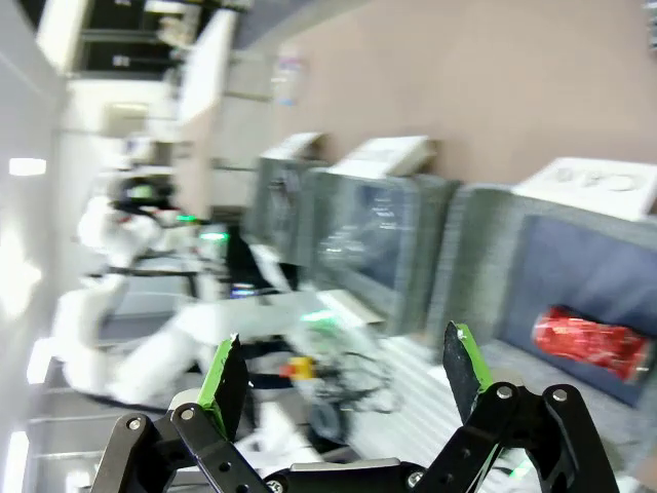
How far away does pixel (22,199) sit from the point where this was shot? (in feet) Roughly is fine.
10ft
How far away does pixel (17,150) sit from the point where this was shot? (in feet) Roughly is fine.
9ft
How far away does pixel (236,152) sit from the point where this was shot? (in feet) Roughly is fine.
9ft
How far away does pixel (102,135) sit from the point where this was shot? (in feet) Roughly is fine.
15ft
Depth comparison between pixel (467,317) and pixel (552,478): which is farther?
pixel (467,317)
Under 3ft from the camera, pixel (488,100)?
yep
Roughly how far is pixel (102,135) from pixel (467,317) in the actual scene? (in feet) Roughly is fine.
19ft
